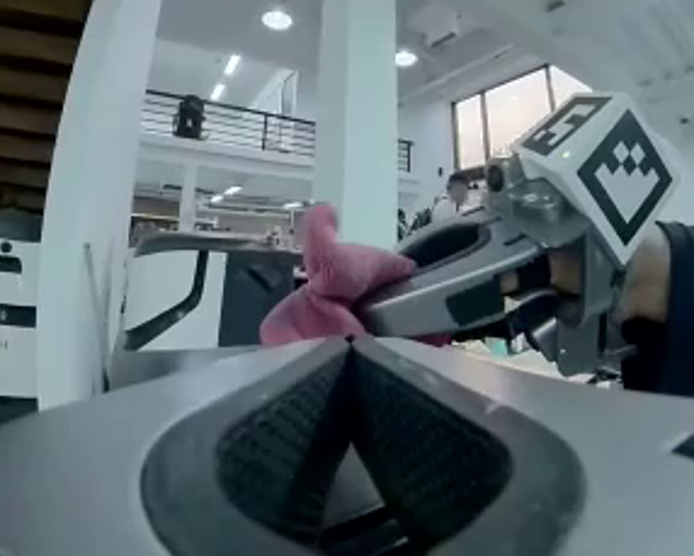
viewer distance to the surface at (88, 205): 1108 millimeters
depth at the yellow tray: not found
the cloth depth: 189 millimeters
distance from camera to the surface at (447, 302): 193 millimeters
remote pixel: not in view
